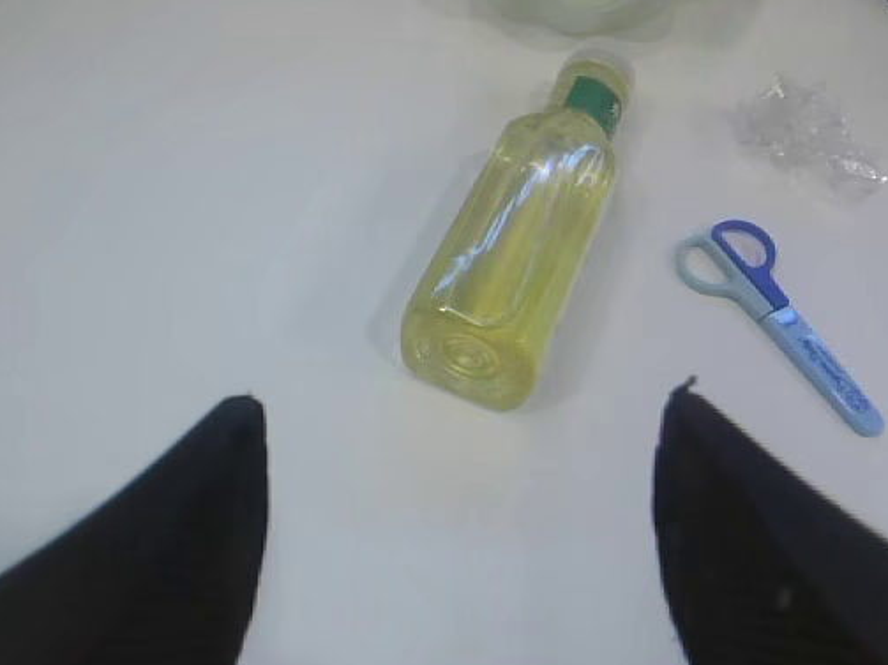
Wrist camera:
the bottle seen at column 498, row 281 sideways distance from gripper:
right 1.8cm
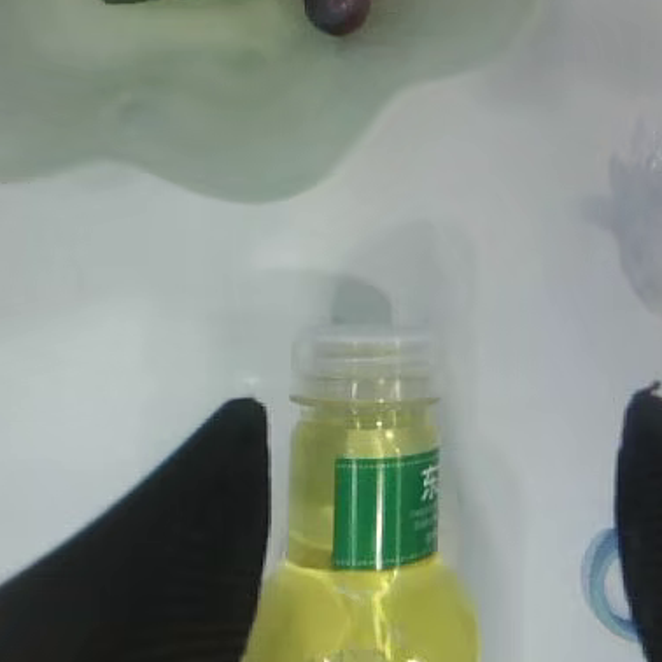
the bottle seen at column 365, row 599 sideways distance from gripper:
left 1.8cm
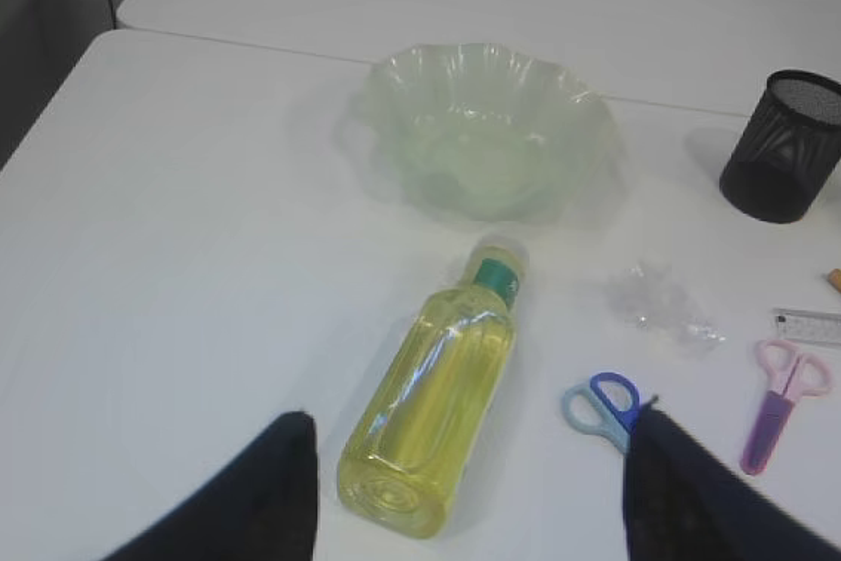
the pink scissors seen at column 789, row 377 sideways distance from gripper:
right 22.1cm
